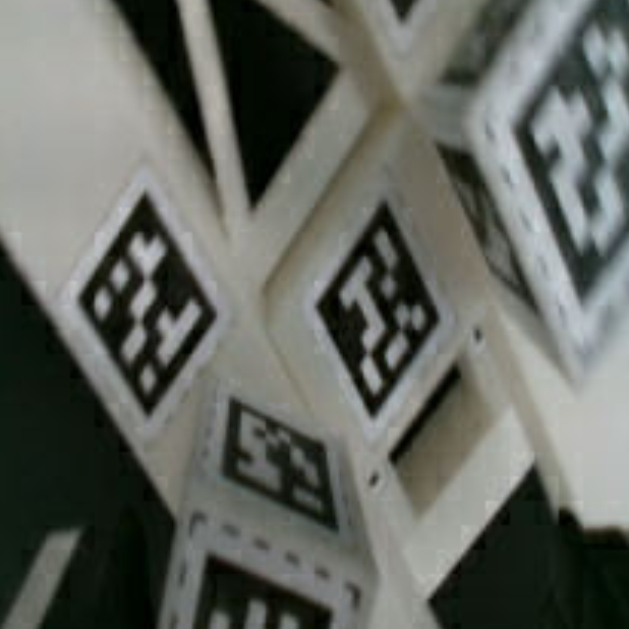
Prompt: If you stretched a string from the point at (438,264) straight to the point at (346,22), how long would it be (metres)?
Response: 0.038

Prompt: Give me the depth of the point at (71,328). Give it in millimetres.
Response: 104

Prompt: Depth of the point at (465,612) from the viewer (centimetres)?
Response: 24.5

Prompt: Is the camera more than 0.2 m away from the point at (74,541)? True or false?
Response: False

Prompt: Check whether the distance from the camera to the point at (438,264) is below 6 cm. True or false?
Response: False

